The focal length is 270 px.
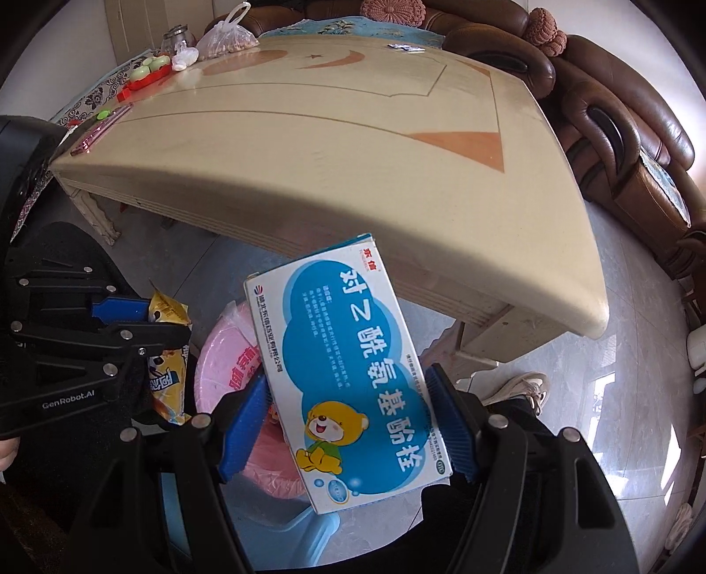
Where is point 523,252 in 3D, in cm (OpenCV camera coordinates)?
(12.5, -3.3, 16.4)

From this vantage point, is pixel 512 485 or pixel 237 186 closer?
pixel 512 485

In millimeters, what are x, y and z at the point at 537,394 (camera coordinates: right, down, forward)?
(375, 191, 420)

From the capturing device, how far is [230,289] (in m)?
0.67

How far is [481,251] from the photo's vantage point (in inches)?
6.40

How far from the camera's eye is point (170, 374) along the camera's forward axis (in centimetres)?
14.3

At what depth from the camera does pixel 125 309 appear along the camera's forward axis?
0.396 ft

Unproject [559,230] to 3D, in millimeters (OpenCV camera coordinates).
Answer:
(183, -59, 178)

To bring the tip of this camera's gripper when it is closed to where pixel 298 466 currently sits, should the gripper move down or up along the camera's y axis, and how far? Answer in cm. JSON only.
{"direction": "down", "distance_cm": 3.1}

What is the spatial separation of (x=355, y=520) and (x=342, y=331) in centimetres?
56.6

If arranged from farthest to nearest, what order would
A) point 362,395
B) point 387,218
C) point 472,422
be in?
1. point 387,218
2. point 362,395
3. point 472,422

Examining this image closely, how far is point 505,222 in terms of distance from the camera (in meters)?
0.18

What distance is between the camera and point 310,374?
103 mm

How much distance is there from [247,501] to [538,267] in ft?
2.14

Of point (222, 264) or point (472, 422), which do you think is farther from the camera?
point (222, 264)

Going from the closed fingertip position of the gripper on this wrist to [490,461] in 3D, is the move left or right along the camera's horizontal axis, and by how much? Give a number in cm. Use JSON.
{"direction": "right", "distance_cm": 4.0}

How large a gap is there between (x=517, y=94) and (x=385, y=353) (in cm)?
61.5

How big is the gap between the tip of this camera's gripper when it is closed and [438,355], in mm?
297

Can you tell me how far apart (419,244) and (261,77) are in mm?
399

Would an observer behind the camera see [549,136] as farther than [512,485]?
Yes

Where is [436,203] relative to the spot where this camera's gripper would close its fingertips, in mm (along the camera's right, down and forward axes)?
(61, -105, 50)

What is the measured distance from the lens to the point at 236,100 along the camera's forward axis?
0.27m

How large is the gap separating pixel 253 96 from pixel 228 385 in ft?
1.35

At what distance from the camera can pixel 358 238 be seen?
0.12 metres

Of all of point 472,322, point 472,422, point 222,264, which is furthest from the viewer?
point 222,264

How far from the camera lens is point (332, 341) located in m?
0.10

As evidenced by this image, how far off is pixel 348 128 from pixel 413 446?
257mm
